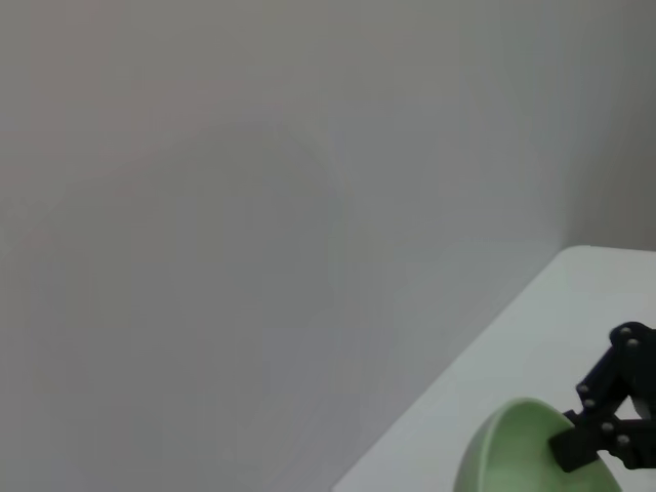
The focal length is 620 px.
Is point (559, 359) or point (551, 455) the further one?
point (559, 359)

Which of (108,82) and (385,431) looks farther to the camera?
(385,431)

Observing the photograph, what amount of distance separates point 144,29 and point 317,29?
5.48 inches

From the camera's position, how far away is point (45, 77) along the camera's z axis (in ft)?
1.15

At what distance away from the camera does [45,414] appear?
1.257ft

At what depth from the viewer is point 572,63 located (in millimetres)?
725

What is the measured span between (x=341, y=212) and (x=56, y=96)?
0.794 feet

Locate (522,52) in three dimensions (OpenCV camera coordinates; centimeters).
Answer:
(20.8, -20.3, 65.2)

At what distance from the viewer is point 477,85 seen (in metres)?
0.61

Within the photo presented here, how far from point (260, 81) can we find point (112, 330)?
0.20 metres

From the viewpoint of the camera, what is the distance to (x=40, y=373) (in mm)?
376

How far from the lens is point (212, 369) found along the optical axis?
0.46 m

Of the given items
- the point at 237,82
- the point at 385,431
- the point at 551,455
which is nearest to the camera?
the point at 551,455

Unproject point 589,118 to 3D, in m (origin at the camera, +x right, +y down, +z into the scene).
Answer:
(0.334, -0.162, 0.783)

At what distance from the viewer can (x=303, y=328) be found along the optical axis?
517 millimetres

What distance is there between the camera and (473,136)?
62.5cm

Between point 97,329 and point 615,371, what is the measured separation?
297mm

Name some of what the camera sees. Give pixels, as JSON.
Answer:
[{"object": "plate", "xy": [518, 451]}]
